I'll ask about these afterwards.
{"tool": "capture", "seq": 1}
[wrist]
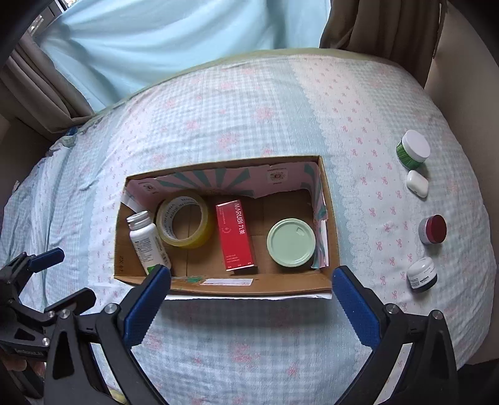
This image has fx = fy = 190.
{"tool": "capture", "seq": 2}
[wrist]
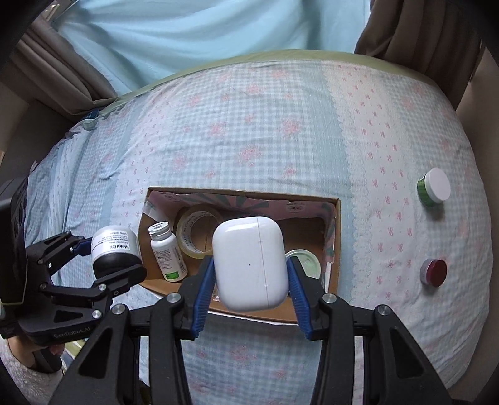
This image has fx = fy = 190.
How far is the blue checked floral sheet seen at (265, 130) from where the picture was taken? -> 36.6 cm
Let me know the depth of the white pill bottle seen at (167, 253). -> 28.7 cm
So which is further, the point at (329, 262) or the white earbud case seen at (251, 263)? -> the point at (329, 262)
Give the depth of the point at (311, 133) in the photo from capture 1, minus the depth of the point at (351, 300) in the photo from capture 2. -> 6.8 cm
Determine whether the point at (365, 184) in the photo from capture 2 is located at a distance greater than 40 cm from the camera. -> no
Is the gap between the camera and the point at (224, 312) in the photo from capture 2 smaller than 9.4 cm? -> no
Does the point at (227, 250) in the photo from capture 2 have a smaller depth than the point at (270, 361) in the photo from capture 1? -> yes
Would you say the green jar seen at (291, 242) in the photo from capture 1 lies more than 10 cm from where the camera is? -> yes
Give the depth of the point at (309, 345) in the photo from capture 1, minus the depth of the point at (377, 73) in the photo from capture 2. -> -10.2 cm
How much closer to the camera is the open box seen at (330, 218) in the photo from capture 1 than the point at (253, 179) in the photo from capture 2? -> 15.2 cm
